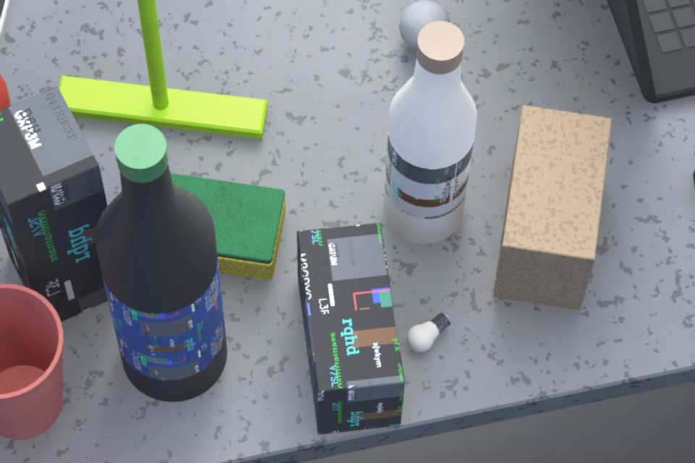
Quick one: depth of the bottle at [161, 275]? Give it in m. 1.21
Quick one: depth of the surface at [185, 295]? Give it in m. 1.23
Quick one: depth of the box at [553, 207]? Give it in m. 1.36
Quick one: depth of the bulb at [427, 332]? Give it in m. 1.39
Quick one: depth of the surface at [104, 241]? Give it in m. 1.21
Quick one: depth of the surface at [584, 143]? Give it in m. 1.38
